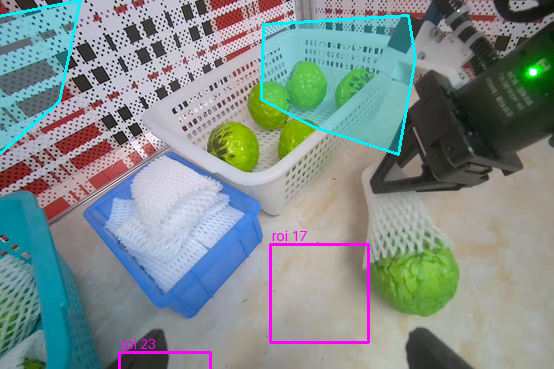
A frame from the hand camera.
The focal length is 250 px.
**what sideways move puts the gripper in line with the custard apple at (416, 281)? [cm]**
right: 10.4

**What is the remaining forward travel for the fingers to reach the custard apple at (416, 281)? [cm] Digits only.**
8.9

